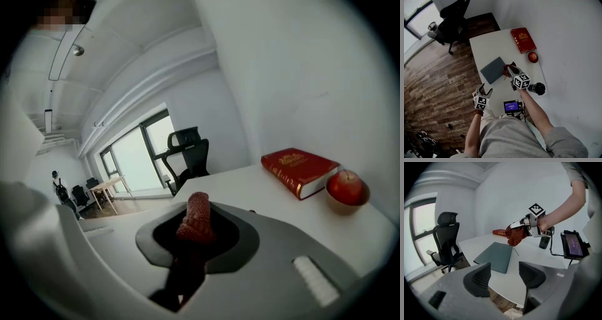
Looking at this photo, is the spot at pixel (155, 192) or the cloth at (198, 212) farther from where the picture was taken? the spot at pixel (155, 192)
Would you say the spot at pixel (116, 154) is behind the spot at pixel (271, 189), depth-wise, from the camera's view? yep
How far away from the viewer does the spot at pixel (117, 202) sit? about 2.26 m
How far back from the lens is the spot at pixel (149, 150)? about 2.13 m
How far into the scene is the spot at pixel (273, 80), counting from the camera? about 0.32 m
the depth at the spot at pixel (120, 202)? about 2.23 m
